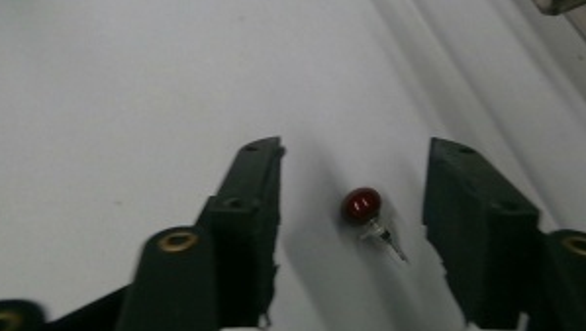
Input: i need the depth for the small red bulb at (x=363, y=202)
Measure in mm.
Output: approx. 107 mm
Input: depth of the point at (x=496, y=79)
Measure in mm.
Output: approx. 121 mm
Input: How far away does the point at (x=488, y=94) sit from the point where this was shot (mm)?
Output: approx. 120 mm
